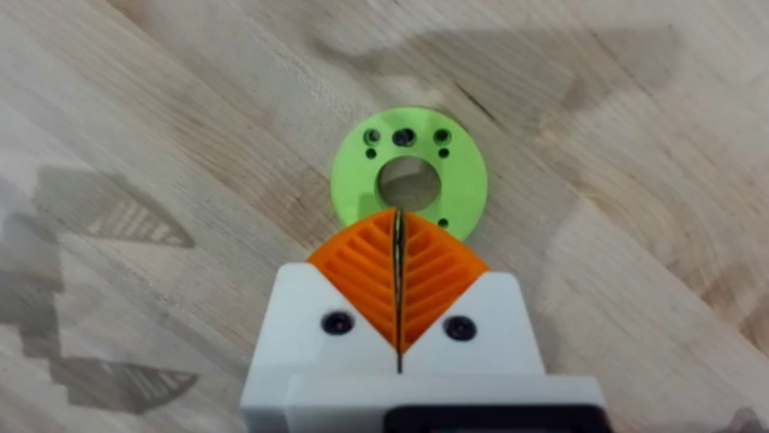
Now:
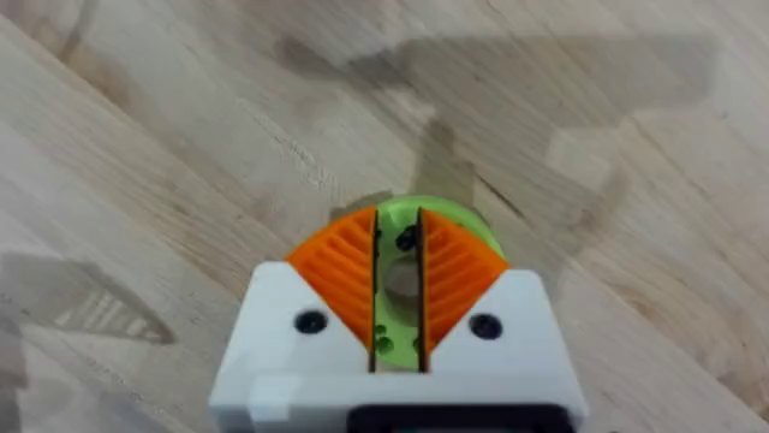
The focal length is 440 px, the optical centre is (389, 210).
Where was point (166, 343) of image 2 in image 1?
[186, 247]
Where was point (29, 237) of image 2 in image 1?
[62, 151]
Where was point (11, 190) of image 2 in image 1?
[45, 108]
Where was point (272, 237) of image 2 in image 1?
[278, 146]
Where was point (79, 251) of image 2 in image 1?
[108, 163]
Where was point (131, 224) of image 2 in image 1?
[153, 137]
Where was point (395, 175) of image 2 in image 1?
[386, 86]
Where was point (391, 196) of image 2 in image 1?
[383, 107]
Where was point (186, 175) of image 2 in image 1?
[201, 90]
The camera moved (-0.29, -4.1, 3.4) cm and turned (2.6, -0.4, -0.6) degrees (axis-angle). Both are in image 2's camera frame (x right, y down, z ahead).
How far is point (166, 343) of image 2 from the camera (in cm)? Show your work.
Match in image 1: (186, 247)
Lens distortion: small
With the camera's turn undone = (186, 247) rotated by (-2.6, 0.4, 0.6) degrees = (188, 265)
Disparity in y = 265 - 343 = -78 px
Pixels from centre = 265 - 210 = 55 px
Depth = (focal length * move down - pixels from centre * move ahead) / disparity = (440 * (-4.1) - 55 * 3.4) / (-78) = (-1804 - 187) / (-78) = -1991 / (-78) = 25.5 cm
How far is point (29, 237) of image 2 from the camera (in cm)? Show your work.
Match in image 1: (62, 151)
Lens distortion: small
With the camera's turn undone = (62, 151) rotated by (-2.6, 0.4, 0.6) degrees = (69, 168)
Disparity in y = 168 - 237 = -69 px
Pixels from centre = 168 - 210 = -42 px
Depth = (focal length * move down - pixels from centre * move ahead) / disparity = (440 * (-4.1) - (-42) * 3.4) / (-69) = (-1804 - (-142.8)) / (-69) = -1661.2 / (-69) = 24.1 cm
